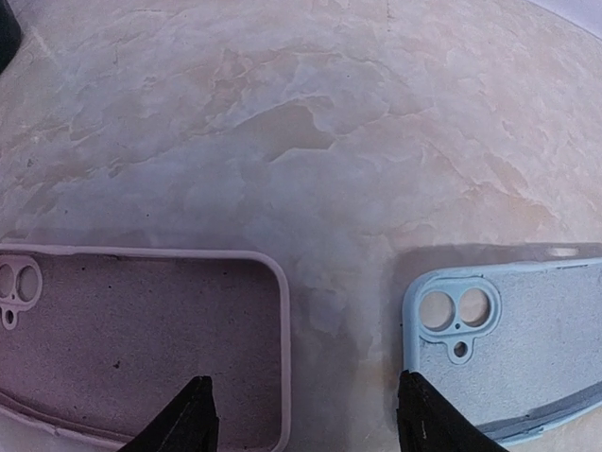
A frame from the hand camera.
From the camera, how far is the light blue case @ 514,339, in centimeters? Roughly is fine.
12 cm

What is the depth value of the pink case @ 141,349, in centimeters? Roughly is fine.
11 cm

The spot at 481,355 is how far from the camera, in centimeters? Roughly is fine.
11 cm

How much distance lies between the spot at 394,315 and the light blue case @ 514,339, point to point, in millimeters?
57 mm

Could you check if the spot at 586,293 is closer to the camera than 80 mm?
No

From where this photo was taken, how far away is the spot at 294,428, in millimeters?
107 mm

